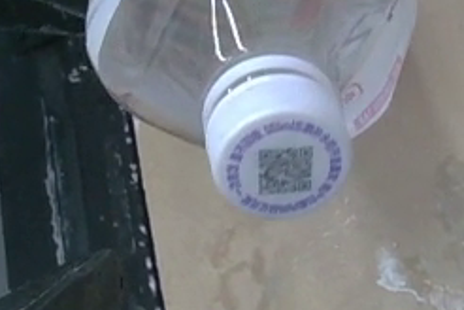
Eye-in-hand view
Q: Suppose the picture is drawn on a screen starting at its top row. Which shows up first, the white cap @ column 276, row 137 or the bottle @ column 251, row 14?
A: the bottle
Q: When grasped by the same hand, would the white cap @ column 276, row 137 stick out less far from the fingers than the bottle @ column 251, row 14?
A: yes
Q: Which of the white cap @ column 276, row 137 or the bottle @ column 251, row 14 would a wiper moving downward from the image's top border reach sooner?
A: the bottle
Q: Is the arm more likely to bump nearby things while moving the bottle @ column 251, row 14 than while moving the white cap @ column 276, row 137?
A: yes
